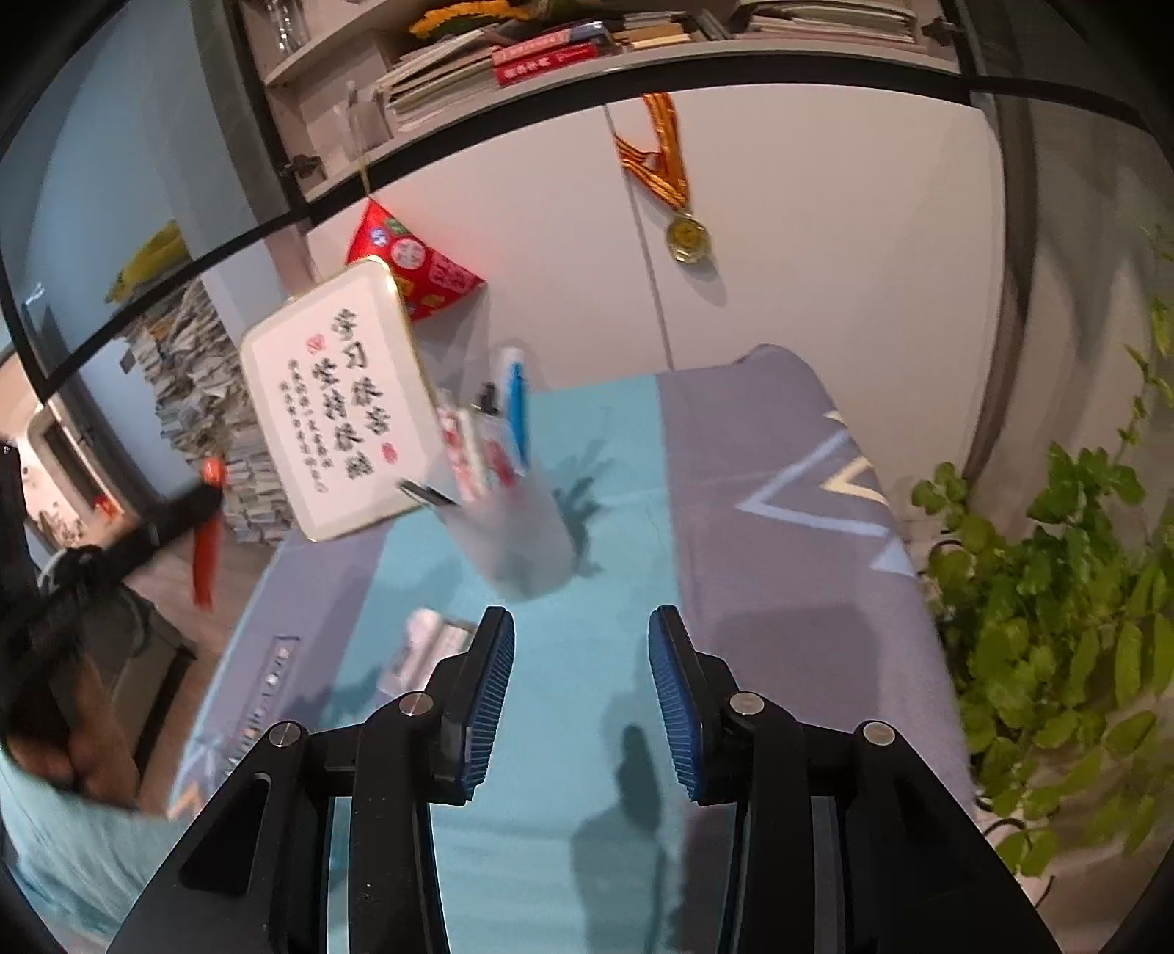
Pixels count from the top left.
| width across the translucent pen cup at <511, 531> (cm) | 6.5 |
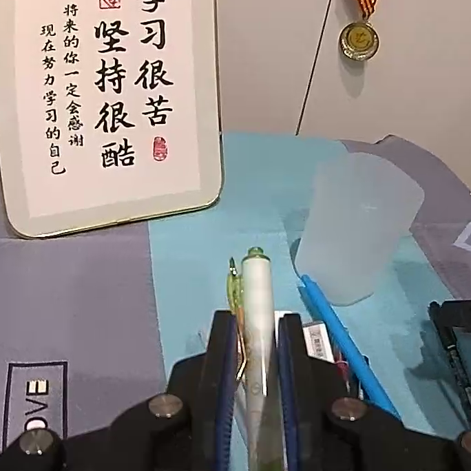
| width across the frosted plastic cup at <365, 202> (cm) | 6.9 |
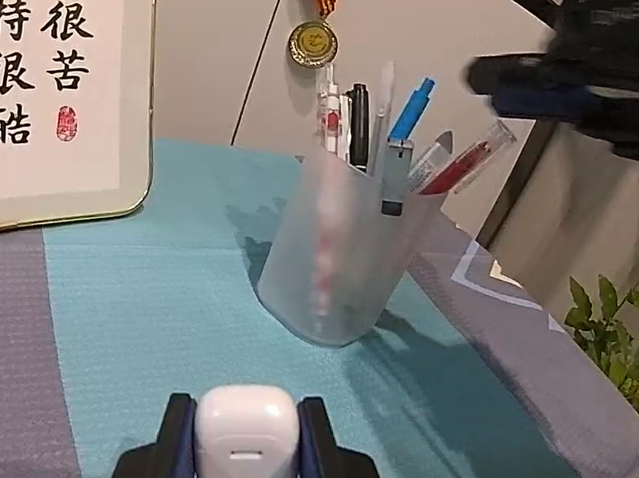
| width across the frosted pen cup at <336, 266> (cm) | 6.8 |
